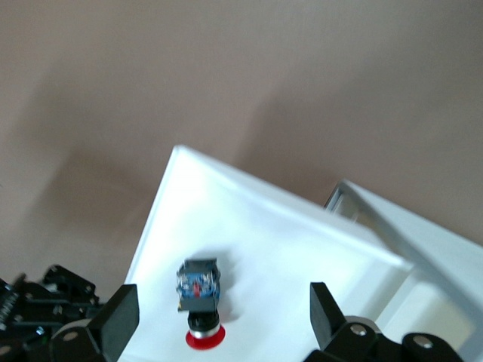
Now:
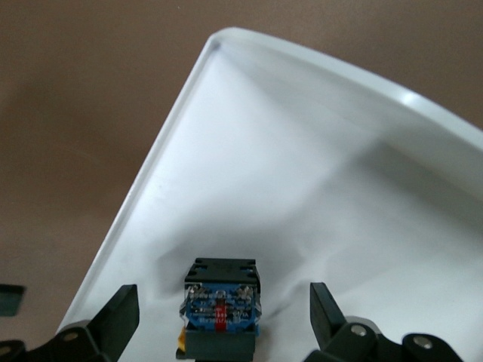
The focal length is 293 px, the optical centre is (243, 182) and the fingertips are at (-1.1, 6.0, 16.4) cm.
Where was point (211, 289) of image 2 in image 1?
[190, 276]
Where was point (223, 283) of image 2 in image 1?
[197, 273]
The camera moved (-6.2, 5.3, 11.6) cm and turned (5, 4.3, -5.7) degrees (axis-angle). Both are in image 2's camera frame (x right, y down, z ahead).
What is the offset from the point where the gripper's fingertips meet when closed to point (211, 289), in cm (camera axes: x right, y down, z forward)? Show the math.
Same point in image 1: (190, 276)
Lens distortion: small
Without the rotation = (190, 276) rotated by (-5, -4.3, 5.7) degrees = (154, 300)
Disparity in x = 154 - 211 = -57 px
Pixels from centre = 154 - 243 = -89 px
Depth = (focal length · move right - pixels from centre · move ahead) / disparity = (293 · (-6.2) - (-89) · 11.6) / (-57) = (-1816.6 - (-1032.4)) / (-57) = -784.2 / (-57) = 13.8 cm
Right of the camera = (x - centre x) · depth / focal length = (211 - 243) · 13.8 / 293 = -1.5 cm
Down from the camera = (y - centre y) · depth / focal length = (289 - 182) · 13.8 / 293 = 5.0 cm
From the fingertips = (right, down, depth) - fingertips = (-1.5, 5.0, 13.8) - (-1.1, 6.0, 16.4) = (-0.4, -1.0, -2.6) cm
Between the fingers? maybe
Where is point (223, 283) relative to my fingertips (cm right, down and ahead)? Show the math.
Same point in image 1: (197, 273)
Lens distortion: small
Without the rotation = (197, 273) rotated by (-5, -4.3, 5.7) degrees = (162, 297)
Disparity in x = 162 - 223 = -61 px
Pixels from centre = 162 - 243 = -81 px
Depth = (focal length · move right - pixels from centre · move ahead) / disparity = (293 · (-6.2) - (-81) · 11.6) / (-61) = (-1816.6 - (-939.6)) / (-61) = -877 / (-61) = 14.4 cm
Right of the camera = (x - centre x) · depth / focal length = (223 - 243) · 14.4 / 293 = -1.0 cm
Down from the camera = (y - centre y) · depth / focal length = (283 - 182) · 14.4 / 293 = 5.0 cm
From the fingertips = (right, down, depth) - fingertips = (-1.0, 5.0, 14.4) - (-1.1, 6.0, 16.4) = (0.1, -1.0, -2.0) cm
Between the fingers? maybe
